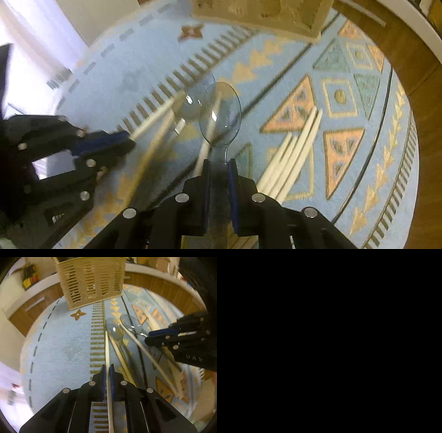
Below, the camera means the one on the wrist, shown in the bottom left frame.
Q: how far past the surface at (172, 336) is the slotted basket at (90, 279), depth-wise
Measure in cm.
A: 7 centimetres
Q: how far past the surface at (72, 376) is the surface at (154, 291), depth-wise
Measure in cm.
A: 38 centimetres
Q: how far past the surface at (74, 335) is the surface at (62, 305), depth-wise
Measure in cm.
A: 6 centimetres
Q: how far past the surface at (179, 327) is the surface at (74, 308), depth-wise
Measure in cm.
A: 11 centimetres
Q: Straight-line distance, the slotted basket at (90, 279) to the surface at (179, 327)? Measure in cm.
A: 22 centimetres
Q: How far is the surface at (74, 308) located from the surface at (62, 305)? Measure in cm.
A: 7 centimetres
